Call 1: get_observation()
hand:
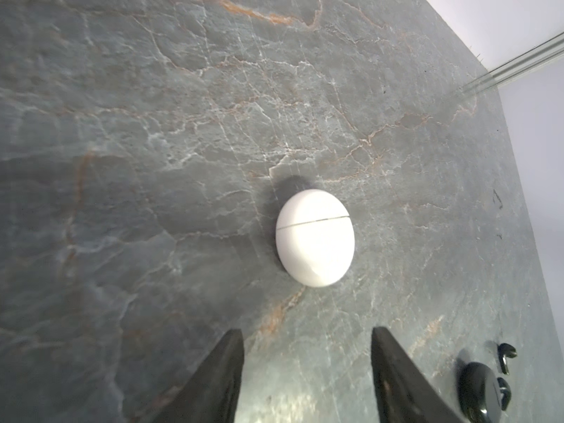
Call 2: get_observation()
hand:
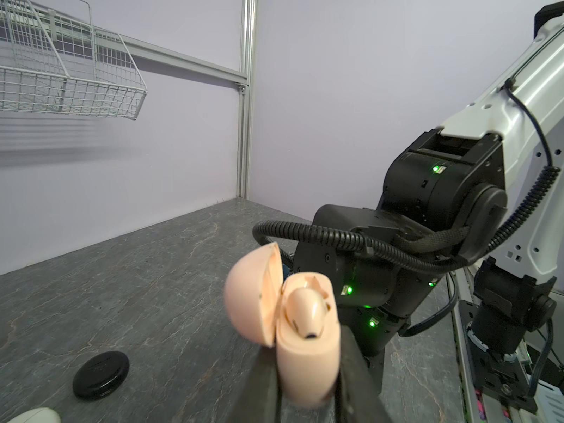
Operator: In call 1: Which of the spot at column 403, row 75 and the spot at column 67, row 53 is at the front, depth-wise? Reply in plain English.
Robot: Comparing the spot at column 403, row 75 and the spot at column 67, row 53, the smaller distance from the camera belongs to the spot at column 67, row 53.
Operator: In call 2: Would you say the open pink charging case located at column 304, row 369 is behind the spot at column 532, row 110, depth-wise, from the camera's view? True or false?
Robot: False.
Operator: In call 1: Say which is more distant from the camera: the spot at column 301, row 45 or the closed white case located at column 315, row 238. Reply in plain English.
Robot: Checking the spot at column 301, row 45 against the closed white case located at column 315, row 238, the farther from the camera turns out to be the spot at column 301, row 45.
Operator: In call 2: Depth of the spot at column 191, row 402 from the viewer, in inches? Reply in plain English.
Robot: The spot at column 191, row 402 appears at a camera distance of 11.1 inches.
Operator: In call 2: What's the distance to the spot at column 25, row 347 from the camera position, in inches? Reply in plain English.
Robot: The spot at column 25, row 347 lies at roughly 13.1 inches from the camera.
